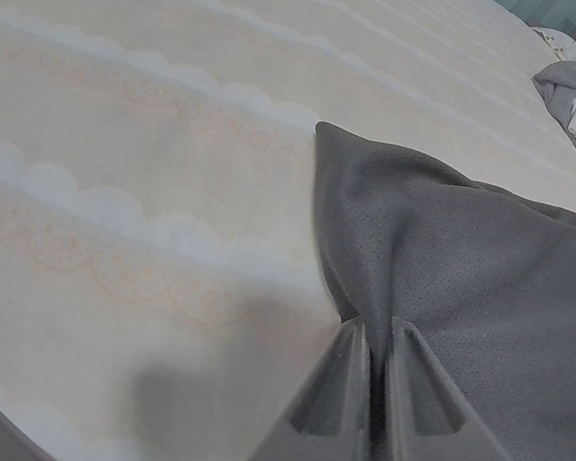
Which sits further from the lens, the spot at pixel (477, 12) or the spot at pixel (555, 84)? spot at pixel (477, 12)
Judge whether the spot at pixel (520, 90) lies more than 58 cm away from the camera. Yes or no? no
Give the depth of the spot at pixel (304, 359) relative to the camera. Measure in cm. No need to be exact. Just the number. 10
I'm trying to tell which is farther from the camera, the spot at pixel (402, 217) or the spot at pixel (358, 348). spot at pixel (402, 217)
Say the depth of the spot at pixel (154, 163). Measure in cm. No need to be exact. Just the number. 11
